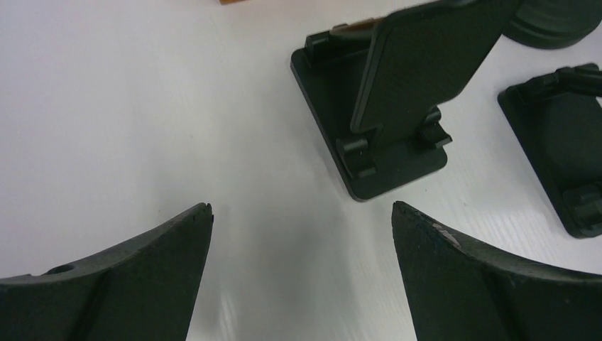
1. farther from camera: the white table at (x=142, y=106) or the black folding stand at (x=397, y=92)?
the white table
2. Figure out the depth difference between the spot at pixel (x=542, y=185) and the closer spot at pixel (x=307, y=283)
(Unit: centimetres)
3.3 centimetres
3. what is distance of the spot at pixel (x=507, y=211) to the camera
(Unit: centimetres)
20.0 centimetres
